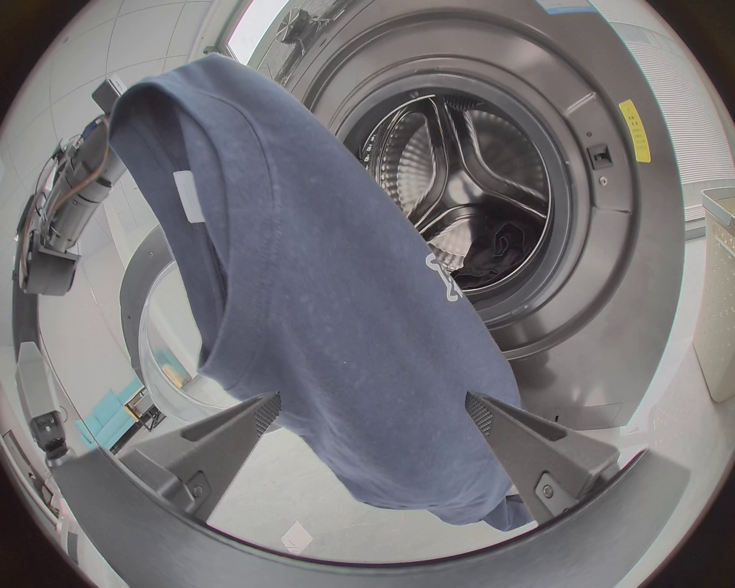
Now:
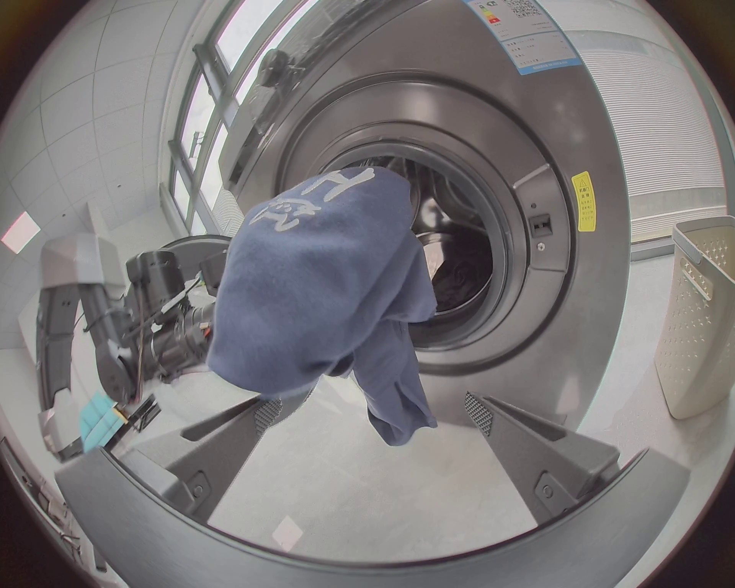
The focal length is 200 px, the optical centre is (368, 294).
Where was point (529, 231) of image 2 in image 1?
[589, 162]
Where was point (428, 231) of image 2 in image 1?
[457, 206]
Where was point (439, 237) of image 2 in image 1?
[469, 212]
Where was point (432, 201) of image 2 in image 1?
[460, 175]
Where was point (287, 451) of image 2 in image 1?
[298, 456]
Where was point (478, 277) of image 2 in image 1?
[524, 243]
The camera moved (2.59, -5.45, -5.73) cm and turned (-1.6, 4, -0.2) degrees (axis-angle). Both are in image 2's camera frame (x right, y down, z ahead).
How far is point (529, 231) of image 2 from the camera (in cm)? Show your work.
Match in image 1: (589, 162)
Lens distortion: too large to triangulate
Depth: about 16.0 cm
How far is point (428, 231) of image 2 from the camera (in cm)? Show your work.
Match in image 1: (457, 206)
Lens distortion: too large to triangulate
Depth: about 48.8 cm
